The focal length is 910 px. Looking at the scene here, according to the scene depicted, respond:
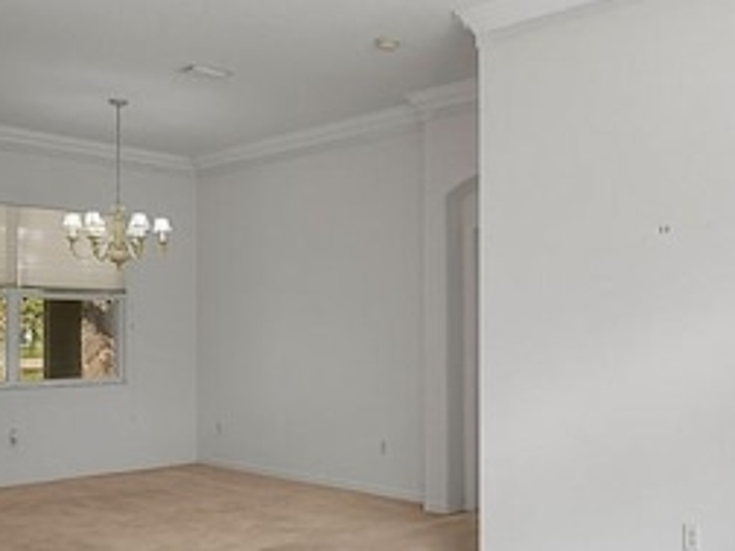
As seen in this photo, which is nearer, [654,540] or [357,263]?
[654,540]

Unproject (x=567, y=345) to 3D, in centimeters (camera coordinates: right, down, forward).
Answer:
(98, 34, 433)

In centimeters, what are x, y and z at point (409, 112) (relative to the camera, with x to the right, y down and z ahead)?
(36, -123, 705)

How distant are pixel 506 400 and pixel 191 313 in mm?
5198

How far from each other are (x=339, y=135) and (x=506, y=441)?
3760 millimetres

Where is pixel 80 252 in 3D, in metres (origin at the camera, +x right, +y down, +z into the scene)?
(-2.45, -0.18, 8.71)

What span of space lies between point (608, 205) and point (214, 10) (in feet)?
7.67

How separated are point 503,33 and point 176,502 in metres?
4.36

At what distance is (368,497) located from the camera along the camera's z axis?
23.6ft

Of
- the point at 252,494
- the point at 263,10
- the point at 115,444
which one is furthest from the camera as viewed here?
the point at 115,444

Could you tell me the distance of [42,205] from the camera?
8505mm

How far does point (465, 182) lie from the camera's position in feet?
21.0

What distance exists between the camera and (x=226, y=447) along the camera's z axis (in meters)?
8.88

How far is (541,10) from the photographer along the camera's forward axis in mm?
4444

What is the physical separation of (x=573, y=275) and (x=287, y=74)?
276 centimetres

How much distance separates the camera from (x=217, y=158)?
29.2ft

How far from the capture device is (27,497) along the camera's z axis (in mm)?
7603

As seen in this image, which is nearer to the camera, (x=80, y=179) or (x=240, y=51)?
(x=240, y=51)

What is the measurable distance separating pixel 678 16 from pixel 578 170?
833mm

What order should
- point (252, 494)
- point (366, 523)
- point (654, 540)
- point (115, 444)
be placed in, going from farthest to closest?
point (115, 444) > point (252, 494) > point (366, 523) > point (654, 540)

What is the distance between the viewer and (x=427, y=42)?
5.41 metres

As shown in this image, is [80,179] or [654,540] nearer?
[654,540]

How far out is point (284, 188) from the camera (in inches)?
329
